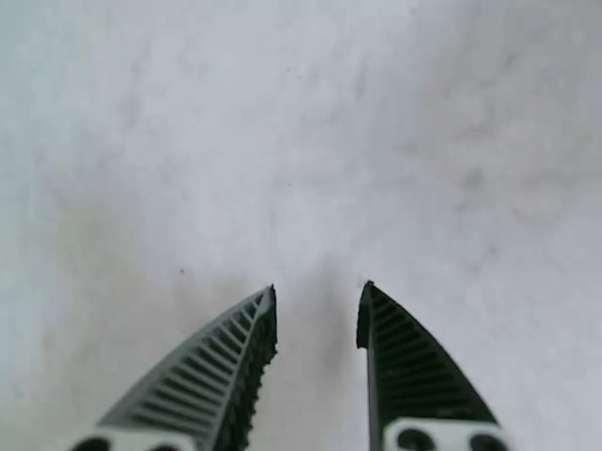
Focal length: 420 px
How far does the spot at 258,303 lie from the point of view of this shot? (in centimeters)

Approximately 11.9 cm.

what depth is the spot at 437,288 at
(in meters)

Somewhere near 0.129 m.

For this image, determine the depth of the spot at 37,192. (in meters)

0.164 m or so.

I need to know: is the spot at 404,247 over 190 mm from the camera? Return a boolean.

false

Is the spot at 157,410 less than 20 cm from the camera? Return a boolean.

true

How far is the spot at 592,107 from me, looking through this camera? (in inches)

Roughly 5.0 in.

